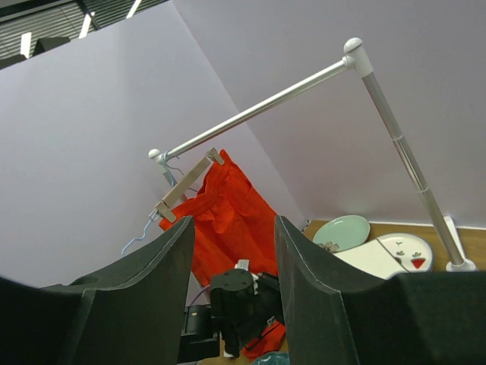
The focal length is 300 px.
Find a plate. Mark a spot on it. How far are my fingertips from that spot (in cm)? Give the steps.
Where the fingertips would meet: pixel (232, 223), depth ≈ 14.9 cm
Plate: pixel (411, 250), depth ≈ 78.0 cm
Forward = object depth − fingertip depth = 78.0 − 14.9 = 63.1 cm
Right of the fingertips ≈ 44.5 cm
Down from the fingertips ≈ 15.5 cm
Total distance = √(forward² + right² + down²) = √(63.1² + 44.5² + 15.5²) = 78.8 cm
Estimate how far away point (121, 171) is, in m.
0.821
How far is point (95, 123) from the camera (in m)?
0.791
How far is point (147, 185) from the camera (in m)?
0.858
